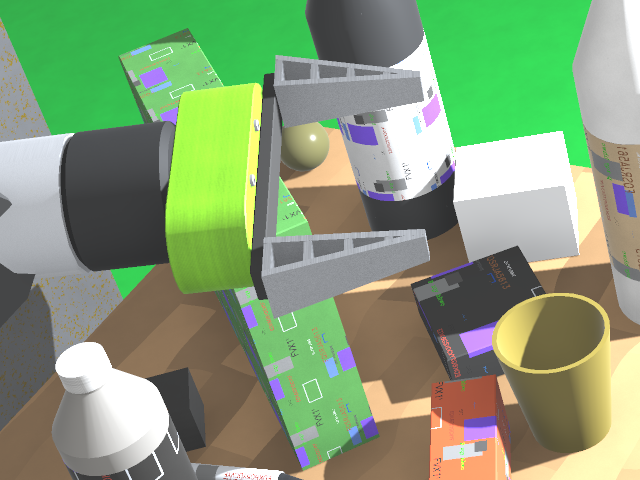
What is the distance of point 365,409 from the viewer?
103.6 centimetres

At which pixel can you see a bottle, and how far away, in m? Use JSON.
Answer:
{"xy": [114, 422], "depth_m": 0.947}

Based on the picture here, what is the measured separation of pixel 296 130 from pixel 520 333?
34.7cm

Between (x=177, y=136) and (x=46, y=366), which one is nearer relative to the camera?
(x=177, y=136)

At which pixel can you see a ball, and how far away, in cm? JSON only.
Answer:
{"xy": [304, 146], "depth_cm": 128.2}

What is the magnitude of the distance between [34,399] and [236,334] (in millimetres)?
154

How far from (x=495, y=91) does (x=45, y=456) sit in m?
1.575

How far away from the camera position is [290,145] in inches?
50.57

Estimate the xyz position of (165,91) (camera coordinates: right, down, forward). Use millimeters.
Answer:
(-104, -100, 1105)

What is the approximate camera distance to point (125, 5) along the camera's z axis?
10.306 feet

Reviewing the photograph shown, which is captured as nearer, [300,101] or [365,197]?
[300,101]

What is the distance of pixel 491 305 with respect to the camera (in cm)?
108.0

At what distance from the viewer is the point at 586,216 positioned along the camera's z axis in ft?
3.852

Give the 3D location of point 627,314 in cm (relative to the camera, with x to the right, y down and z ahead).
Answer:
(20.3, 4.9, 107.8)

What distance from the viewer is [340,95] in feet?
2.360

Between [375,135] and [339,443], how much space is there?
9.00 inches

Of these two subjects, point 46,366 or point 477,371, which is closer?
point 477,371

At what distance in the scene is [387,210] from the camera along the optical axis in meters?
1.189

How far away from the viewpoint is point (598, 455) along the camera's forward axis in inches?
39.03
